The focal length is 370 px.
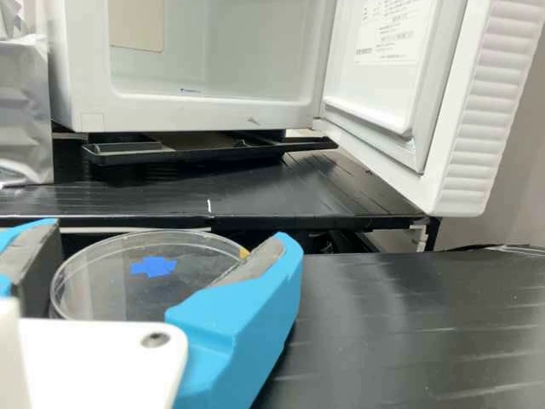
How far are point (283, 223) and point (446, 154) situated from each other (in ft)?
0.436

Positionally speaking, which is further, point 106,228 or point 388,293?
point 106,228

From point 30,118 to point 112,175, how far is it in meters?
0.081

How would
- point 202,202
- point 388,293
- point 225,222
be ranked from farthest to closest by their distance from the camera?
point 202,202 → point 225,222 → point 388,293

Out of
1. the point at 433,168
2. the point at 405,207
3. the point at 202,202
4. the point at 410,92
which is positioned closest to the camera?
the point at 433,168

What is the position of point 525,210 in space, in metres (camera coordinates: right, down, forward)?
(0.205, 0.005, 0.309)

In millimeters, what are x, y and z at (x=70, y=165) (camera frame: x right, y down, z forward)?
(-206, -39, 376)

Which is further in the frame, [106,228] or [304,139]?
[304,139]

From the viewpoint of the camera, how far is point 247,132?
50.3 centimetres

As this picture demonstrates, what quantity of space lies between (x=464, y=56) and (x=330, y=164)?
0.902 ft

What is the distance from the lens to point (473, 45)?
197 millimetres

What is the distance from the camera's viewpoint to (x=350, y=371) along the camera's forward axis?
5.71 inches

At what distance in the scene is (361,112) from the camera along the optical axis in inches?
13.22

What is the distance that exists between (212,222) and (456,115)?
181mm

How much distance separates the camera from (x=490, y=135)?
211 mm

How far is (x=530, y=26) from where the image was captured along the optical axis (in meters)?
0.194

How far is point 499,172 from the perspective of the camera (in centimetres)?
33.3

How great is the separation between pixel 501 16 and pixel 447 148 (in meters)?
0.070

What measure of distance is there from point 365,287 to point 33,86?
0.290 metres

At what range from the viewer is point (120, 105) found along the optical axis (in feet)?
1.140

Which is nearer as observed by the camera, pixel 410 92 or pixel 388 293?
pixel 388 293

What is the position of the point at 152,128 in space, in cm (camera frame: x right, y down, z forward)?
(-12.4, -7.6, 37.4)

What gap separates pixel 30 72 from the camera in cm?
29.0
